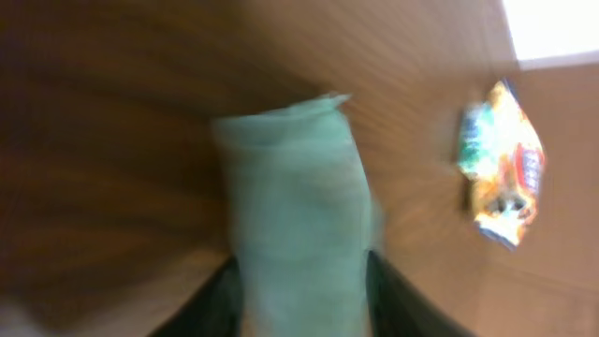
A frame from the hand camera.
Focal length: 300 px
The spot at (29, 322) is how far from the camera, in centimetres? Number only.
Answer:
8.0
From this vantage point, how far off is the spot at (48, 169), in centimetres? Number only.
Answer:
8.0
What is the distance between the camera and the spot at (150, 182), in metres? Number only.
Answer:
0.100
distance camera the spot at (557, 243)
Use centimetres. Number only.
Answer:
54.1
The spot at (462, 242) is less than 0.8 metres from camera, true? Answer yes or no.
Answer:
Yes.
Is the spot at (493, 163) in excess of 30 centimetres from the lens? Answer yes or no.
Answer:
Yes.
